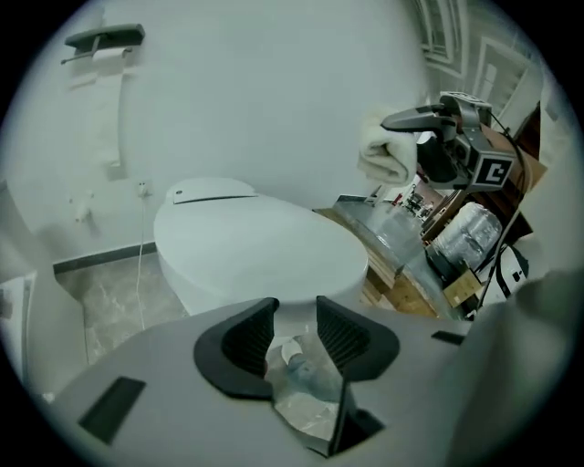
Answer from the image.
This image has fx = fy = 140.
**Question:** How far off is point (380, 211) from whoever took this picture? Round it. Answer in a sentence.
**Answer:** Its depth is about 205 cm.

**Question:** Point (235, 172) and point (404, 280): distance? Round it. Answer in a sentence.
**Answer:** The distance is about 150 cm.

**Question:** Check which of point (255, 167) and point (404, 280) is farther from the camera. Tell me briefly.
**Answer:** point (404, 280)

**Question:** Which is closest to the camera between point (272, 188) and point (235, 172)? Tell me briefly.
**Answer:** Closer: point (235, 172)

